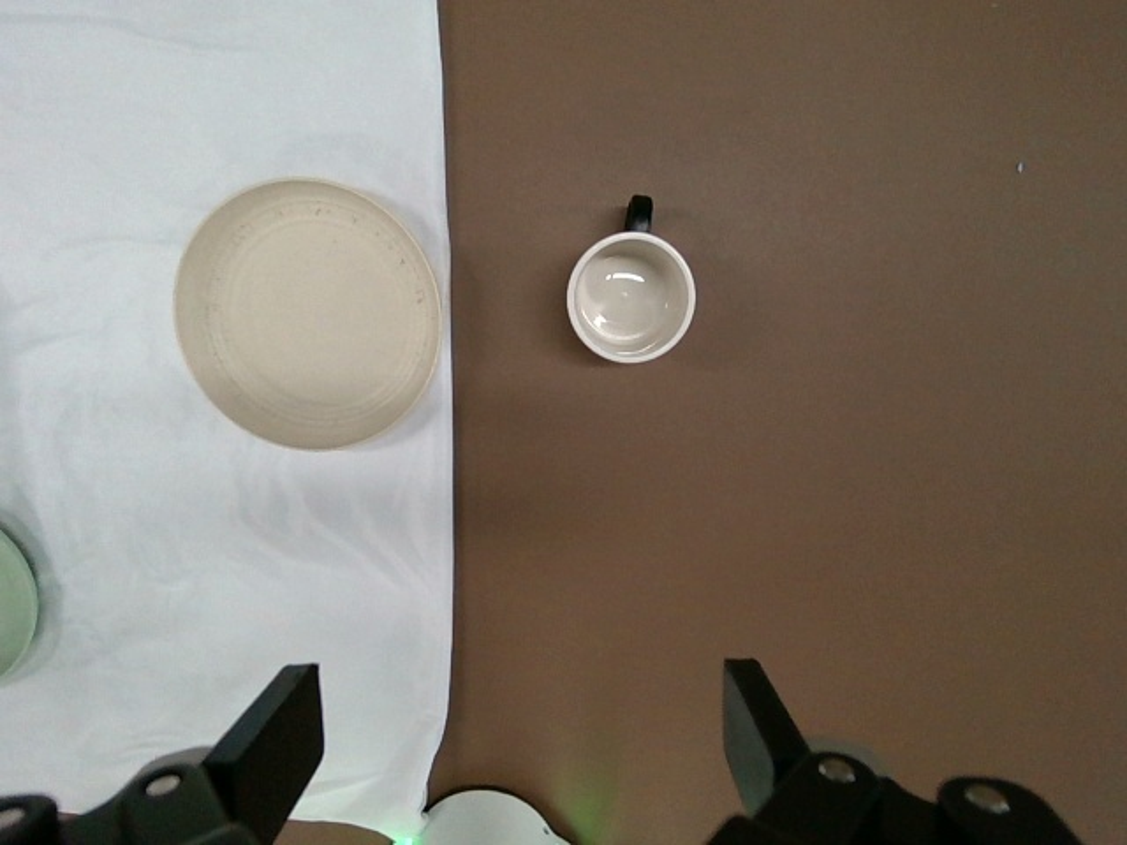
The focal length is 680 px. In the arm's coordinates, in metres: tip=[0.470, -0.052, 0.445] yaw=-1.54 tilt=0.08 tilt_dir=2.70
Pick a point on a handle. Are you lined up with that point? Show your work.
Handle: at (640, 212)
Where the gripper would land: (569, 397)
Offset right in the picture ≈ 0.059 m
Offset up in the picture ≈ 0.154 m
Picture right, in the arm's axes = (cos(yaw), sin(yaw)) = (cos(-1.54), sin(-1.54)) = (0.031, -1.000)
Picture up, in the arm's axes = (-sin(yaw), cos(yaw)) = (1.000, 0.031)
Move = offset right × picture right + offset up × picture up = 0.059 × (0.031, -1.000) + 0.154 × (1.000, 0.031) = (0.156, -0.054) m
New position = tip + move = (0.470, -0.052) + (0.156, -0.054) = (0.626, -0.106) m
Distance to move = √(0.156² + (-0.054)²) = 0.165 m
Lined up (within 0.02 m)? 0.165 ≥ 0.02, so no
